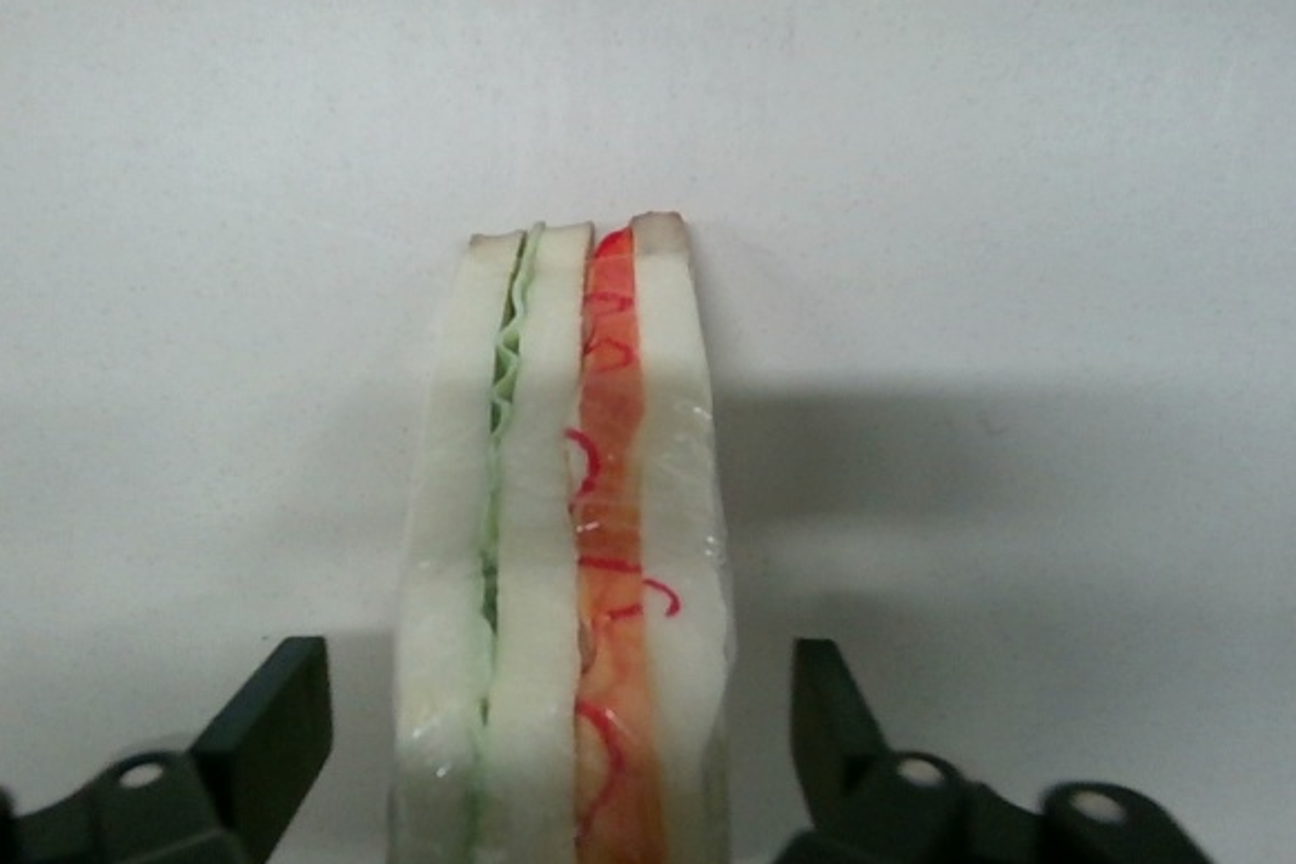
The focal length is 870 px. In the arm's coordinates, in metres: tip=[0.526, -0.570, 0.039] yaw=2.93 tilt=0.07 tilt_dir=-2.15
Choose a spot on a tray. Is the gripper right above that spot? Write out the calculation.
Tray: pixel (998, 168)
Going straight down, the gripper lands at: (567, 657)
Error right in the image ≈ 0.094 m
Error up in the image ≈ 0.096 m
Image right, in the arm's axes = (cos(yaw), sin(yaw)) = (cos(2.93), sin(2.93)) = (-0.978, 0.210)
Image up, in the arm's axes = (-sin(yaw), cos(yaw)) = (-0.210, -0.978)
Move = error right × image right + error up × image up = 0.094 × (-0.978, 0.210) + 0.096 × (-0.210, -0.978) = (-0.112, -0.074) m
Goal = tip + move = (0.526, -0.570) + (-0.112, -0.074) = (0.414, -0.644) m
Length of the move = √((-0.112)² + (-0.074)²) = 0.134 m
Lined up (within 0.02 m)? 0.134 ≥ 0.02, so no
